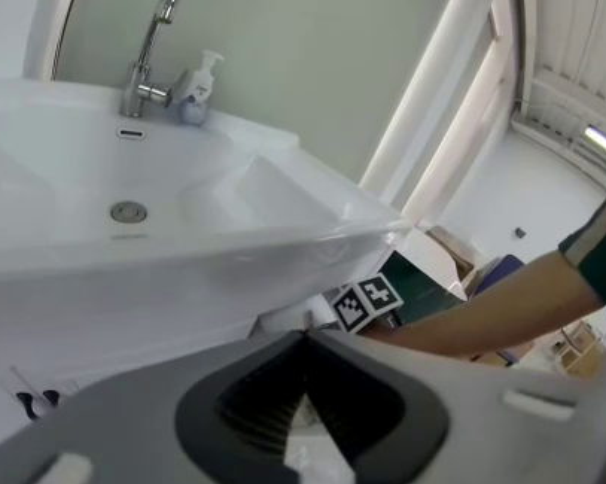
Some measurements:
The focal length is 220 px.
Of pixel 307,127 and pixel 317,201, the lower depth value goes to pixel 317,201.
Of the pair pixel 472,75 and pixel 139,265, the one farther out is pixel 472,75.
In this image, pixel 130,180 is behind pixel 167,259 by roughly 9.1 inches.
